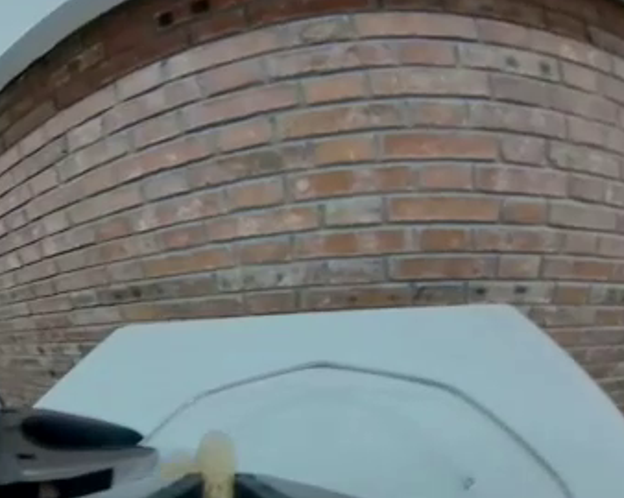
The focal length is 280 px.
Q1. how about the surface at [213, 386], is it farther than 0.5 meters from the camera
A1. No.

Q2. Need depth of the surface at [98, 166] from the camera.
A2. 0.537 meters.

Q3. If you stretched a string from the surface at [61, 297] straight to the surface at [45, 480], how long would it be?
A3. 0.817 meters.

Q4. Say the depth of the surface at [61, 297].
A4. 0.606 meters.

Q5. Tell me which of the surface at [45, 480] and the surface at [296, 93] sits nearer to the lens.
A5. The surface at [45, 480].

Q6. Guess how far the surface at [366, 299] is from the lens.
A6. 0.615 meters.

